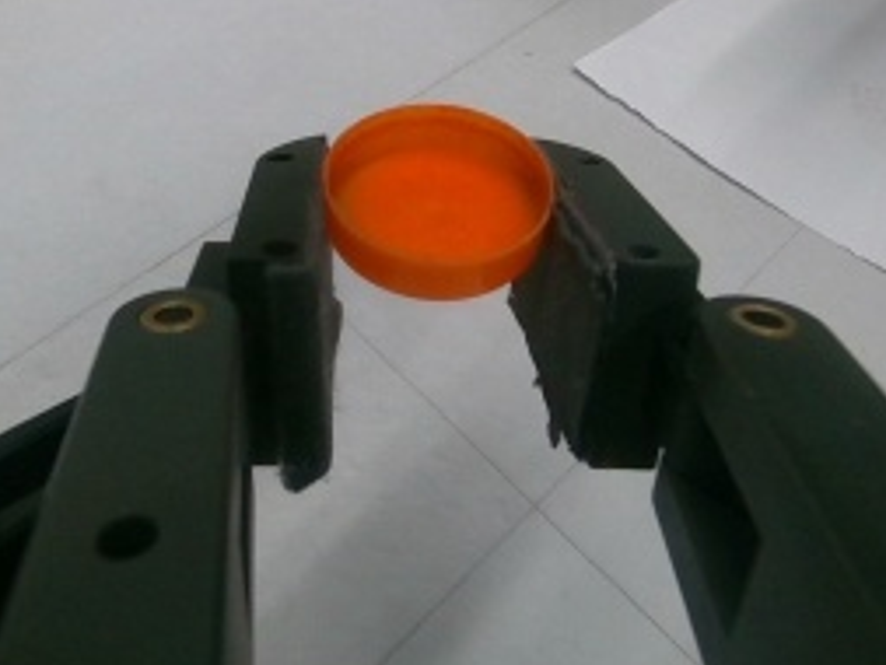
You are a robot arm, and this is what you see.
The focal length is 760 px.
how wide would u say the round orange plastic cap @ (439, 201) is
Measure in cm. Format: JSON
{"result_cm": 2.6}
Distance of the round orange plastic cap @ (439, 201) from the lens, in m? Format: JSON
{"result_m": 0.086}
